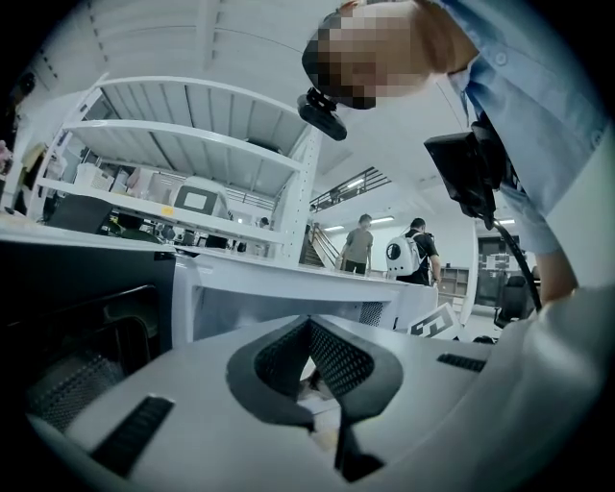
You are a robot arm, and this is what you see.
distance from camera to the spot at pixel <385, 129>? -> roughly 154 cm
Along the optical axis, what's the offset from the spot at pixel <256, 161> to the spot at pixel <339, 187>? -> roughly 425 cm
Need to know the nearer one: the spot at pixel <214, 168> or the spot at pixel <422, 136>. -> the spot at pixel <214, 168>
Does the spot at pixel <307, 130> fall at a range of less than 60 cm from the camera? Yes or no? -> no
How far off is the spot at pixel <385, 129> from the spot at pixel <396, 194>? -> roughly 186 cm
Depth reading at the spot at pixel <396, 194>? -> roughly 304 cm
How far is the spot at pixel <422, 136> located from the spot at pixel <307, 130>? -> roughly 184 cm
